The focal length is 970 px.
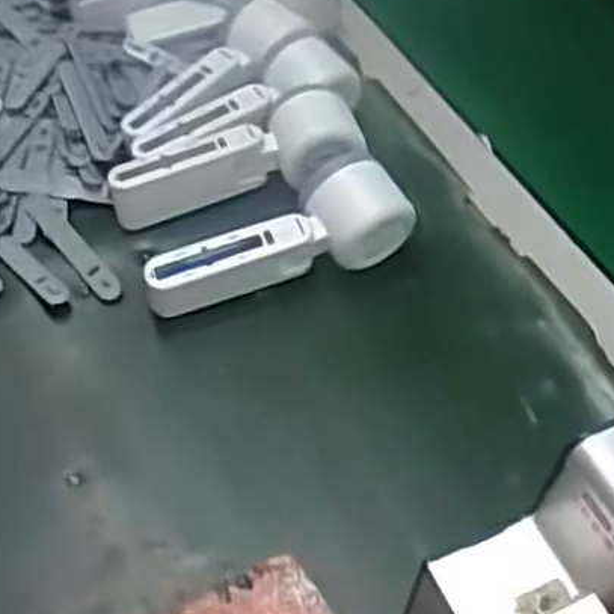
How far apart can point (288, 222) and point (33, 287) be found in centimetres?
15.9

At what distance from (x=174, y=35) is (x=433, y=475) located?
1.248 feet

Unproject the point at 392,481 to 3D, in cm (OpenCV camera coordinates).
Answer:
(4.7, 9.6, 53.8)

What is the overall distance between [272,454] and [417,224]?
17.3 centimetres

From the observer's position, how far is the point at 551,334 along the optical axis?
1.920ft

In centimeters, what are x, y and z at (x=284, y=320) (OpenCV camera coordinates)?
(-1.4, 0.8, 58.7)

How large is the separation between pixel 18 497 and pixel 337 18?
44.1 centimetres

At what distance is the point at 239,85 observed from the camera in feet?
2.136

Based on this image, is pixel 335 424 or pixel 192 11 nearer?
pixel 335 424

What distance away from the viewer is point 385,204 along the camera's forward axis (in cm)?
58.0

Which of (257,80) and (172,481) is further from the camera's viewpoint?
(257,80)

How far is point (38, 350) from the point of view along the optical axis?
569mm

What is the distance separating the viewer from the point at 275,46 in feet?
2.181

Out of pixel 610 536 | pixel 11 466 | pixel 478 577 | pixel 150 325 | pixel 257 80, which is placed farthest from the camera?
pixel 257 80

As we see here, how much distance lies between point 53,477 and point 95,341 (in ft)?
0.288

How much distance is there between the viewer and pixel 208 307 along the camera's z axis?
0.583m

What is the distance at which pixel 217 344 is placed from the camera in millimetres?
577

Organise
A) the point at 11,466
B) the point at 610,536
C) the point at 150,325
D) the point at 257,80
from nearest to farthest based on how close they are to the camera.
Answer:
the point at 610,536
the point at 11,466
the point at 150,325
the point at 257,80

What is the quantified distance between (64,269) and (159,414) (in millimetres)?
117

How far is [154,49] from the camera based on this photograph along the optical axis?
2.288ft

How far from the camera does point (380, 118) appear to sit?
695 mm

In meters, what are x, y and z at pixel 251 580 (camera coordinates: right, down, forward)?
(-0.026, 0.124, 0.450)

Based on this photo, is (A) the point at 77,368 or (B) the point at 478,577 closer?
(B) the point at 478,577
